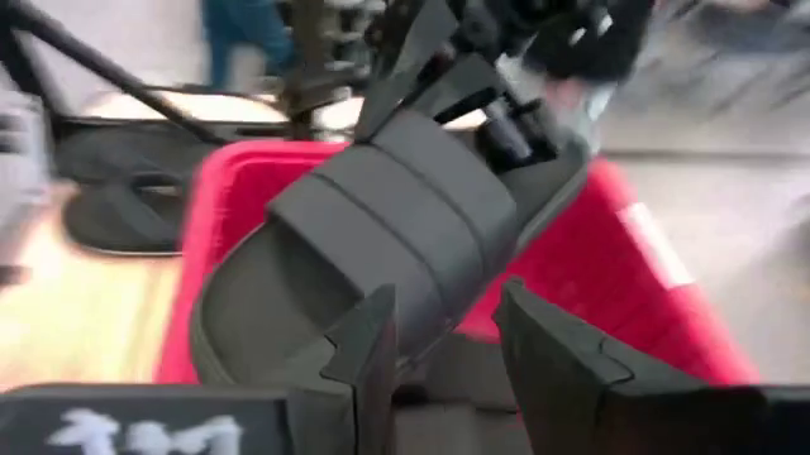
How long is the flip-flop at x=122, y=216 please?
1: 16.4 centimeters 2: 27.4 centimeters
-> 1
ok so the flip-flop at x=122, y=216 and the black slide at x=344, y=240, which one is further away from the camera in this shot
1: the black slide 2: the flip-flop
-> 2
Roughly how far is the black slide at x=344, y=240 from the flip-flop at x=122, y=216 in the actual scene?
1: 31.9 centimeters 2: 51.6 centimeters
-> 2
